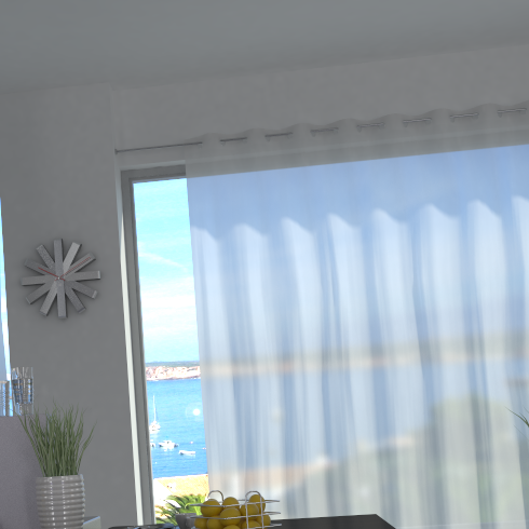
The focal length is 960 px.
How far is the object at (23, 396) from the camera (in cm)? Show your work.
Opposite edges: (18, 379), (20, 414)
Actual size ≈ 11.8 cm
Size in the image = √((20 - 18)² + (414 - 379)²) = 35 px
Depth = focal length × actual size / size in the image = 960 × 11.8 / 35 = 323.7 cm
